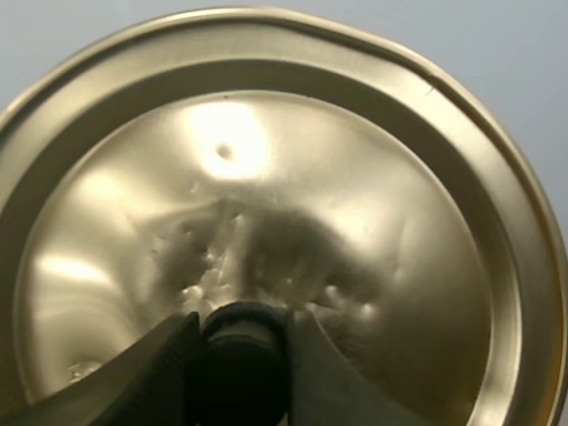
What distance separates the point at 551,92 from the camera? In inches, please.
Around 13.8 inches.
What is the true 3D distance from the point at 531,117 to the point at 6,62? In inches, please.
Around 14.1 inches.
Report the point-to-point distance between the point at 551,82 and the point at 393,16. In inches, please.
Around 5.1 inches.
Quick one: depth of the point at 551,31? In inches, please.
Around 13.4 inches.
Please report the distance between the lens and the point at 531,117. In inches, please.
Around 13.9 inches.
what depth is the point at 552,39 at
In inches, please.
Around 13.4 inches.
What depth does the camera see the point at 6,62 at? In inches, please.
Around 11.7 inches.
